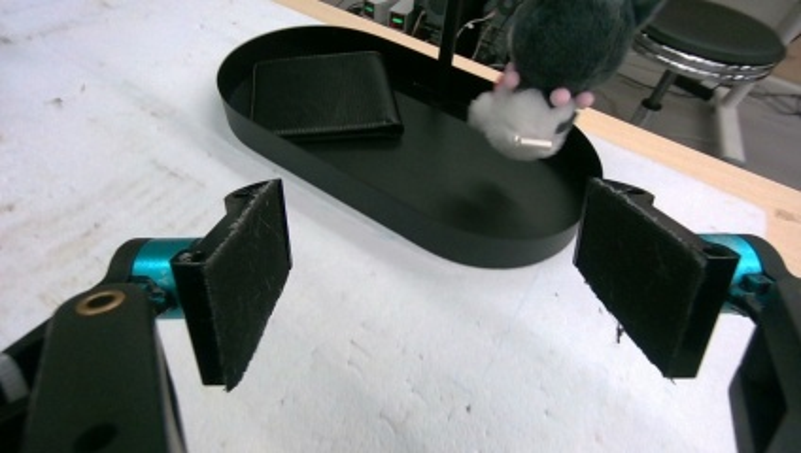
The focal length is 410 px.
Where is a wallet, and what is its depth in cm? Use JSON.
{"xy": [323, 95], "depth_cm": 31.9}
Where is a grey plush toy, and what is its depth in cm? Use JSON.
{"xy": [571, 34], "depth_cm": 20.7}
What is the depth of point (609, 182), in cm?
10.2
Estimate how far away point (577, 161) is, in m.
0.295
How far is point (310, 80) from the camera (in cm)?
33.0
